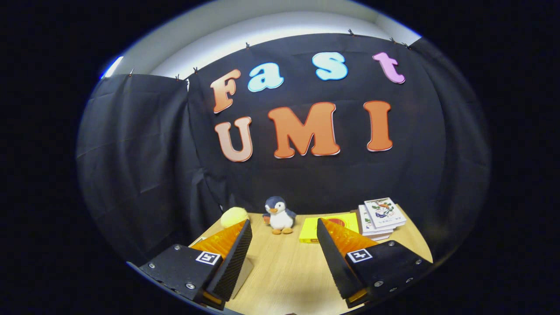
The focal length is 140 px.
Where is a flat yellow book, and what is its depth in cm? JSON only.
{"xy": [311, 232], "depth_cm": 56.9}
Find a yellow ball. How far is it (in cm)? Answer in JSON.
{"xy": [233, 216], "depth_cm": 67.8}
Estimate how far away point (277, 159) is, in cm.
82.8
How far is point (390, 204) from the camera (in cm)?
55.4
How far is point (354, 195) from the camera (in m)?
0.73
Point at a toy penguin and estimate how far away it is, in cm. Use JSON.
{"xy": [279, 215], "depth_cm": 65.3}
